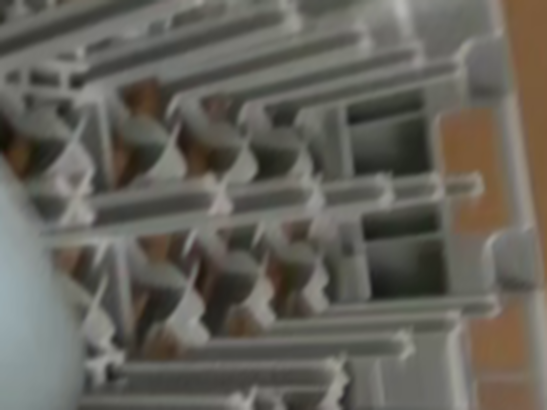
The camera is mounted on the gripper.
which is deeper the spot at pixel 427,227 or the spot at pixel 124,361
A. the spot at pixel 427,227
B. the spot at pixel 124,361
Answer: A
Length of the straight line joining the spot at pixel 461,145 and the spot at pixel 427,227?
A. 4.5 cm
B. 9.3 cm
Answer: A
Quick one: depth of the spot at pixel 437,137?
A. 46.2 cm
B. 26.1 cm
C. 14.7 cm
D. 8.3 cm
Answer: A
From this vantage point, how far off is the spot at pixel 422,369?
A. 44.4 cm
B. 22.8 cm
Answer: A
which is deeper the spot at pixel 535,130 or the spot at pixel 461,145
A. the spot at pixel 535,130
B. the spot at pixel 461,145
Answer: A
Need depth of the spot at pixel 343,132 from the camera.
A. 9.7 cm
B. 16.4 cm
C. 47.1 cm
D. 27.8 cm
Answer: C
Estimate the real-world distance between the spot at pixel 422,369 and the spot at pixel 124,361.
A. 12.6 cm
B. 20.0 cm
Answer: B
